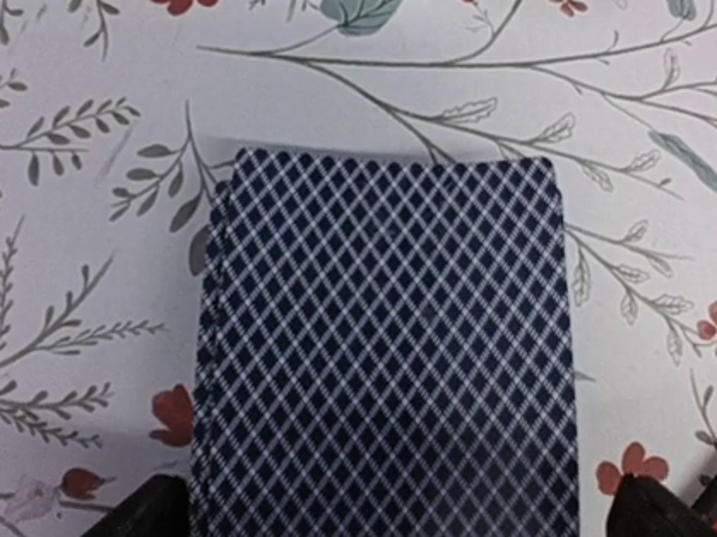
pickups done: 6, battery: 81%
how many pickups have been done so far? 6 pickups
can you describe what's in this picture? a flat, dark blue rectangular item with white crisscrossing lines, which looks like a stack of cards, sits in the middle of the view. it's resting on a pale surface printed with grey-green leafy stems and a few red flowers. dark shapes, probably the gripper's fingertips, show at the bottom corners.
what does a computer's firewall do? blocks unwanted network traffic
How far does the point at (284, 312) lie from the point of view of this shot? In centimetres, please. 9.6cm
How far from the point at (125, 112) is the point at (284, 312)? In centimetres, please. 6.5cm
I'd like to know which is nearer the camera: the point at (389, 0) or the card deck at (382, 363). the card deck at (382, 363)
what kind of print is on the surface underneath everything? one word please floral
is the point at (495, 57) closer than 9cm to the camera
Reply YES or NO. NO
